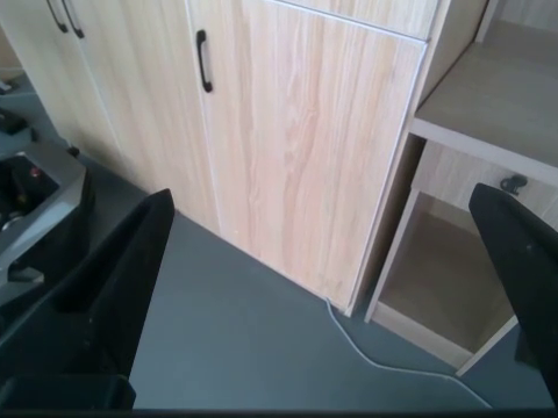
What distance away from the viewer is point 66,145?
143.3cm

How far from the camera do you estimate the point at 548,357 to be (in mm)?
89

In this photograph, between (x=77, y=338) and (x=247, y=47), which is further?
(x=247, y=47)

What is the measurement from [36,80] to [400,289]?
1261mm

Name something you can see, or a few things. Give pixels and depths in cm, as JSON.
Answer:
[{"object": "cabinet", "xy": [297, 138], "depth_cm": 72.9}]

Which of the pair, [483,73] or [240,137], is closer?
[483,73]

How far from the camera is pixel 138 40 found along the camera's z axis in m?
0.817

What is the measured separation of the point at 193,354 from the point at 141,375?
13.7cm

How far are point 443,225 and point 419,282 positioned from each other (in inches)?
8.59

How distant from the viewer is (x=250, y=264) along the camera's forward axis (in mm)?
1178

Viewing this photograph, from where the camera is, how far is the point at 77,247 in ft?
3.720

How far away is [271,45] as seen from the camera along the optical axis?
2.086 ft

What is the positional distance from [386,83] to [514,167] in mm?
216

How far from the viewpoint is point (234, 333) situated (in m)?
1.039

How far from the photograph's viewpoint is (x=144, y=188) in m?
1.249

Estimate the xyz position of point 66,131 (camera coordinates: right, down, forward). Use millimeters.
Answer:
(-727, -263, 1323)

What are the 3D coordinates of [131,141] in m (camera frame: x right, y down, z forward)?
(-0.419, -0.191, 1.101)

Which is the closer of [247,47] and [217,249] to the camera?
[247,47]
